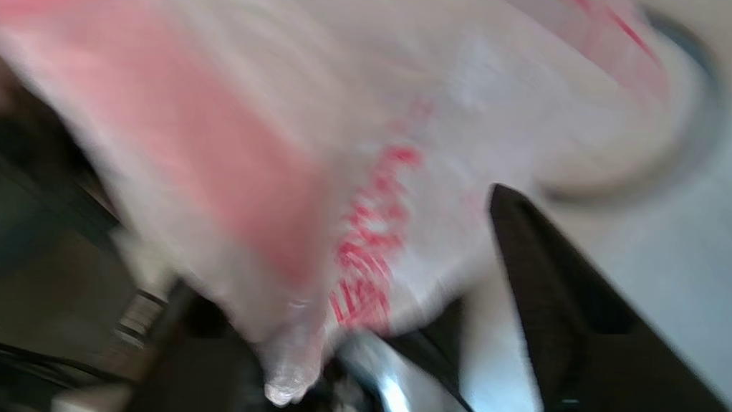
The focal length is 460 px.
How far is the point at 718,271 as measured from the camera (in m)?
0.624

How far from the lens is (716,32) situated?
476mm

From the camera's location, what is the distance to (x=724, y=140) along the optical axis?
542 millimetres

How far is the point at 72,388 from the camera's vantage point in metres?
0.492

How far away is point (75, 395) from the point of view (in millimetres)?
483

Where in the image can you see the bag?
[321,99]
